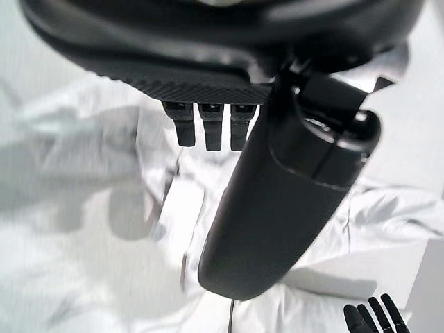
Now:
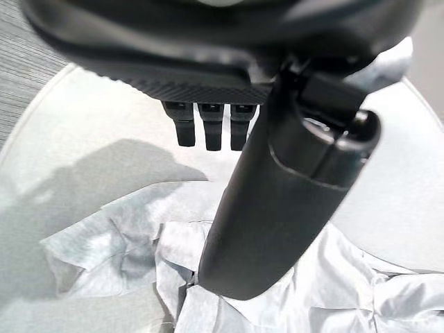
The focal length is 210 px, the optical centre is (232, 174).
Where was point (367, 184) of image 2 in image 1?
hidden
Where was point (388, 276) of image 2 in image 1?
[366, 189]
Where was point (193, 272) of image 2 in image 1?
[179, 170]
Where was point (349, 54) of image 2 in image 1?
on the gripper
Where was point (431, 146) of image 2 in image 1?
[432, 58]
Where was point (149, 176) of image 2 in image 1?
hidden
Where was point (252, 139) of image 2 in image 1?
on the gripper
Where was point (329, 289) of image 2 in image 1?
hidden
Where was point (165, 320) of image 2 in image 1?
[154, 210]
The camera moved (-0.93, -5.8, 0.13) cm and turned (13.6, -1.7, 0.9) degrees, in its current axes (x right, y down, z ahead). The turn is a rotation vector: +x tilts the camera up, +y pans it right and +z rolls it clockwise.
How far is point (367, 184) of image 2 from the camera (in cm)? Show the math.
In image 1: hidden, so can't triangulate
Depth ≈ 32.3 cm
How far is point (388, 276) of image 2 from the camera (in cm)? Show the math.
In image 1: (366, 189)
Lens distortion: small
Corrected for the turn = (366, 189) rotated by (-13.6, 1.7, -0.9) degrees = (382, 239)
Shift in y = 239 − 276 = -37 px
Pixels from centre = 239 − 174 = 65 px
Depth = (focal length × move down − pixels from centre × move ahead) ÷ shift = (210 × (-5.8) − 65 × 0.13) ÷ (-37) = (-1218 − 8.45) ÷ (-37) = -1226.45 ÷ (-37) = 33.1 cm
